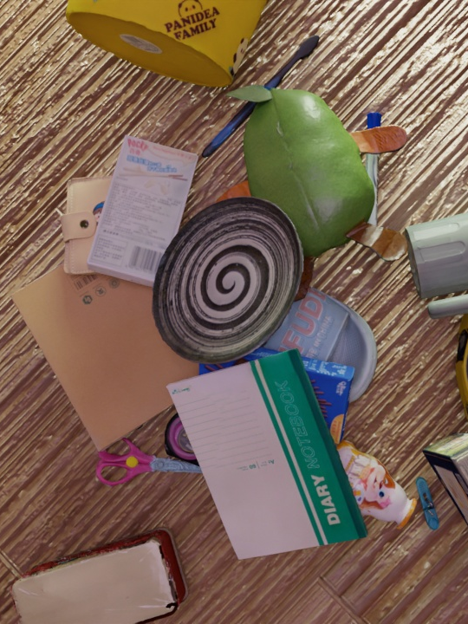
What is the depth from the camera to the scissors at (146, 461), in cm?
87.3
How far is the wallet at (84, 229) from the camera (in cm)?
89.0
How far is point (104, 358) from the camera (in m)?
0.87
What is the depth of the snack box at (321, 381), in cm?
81.7
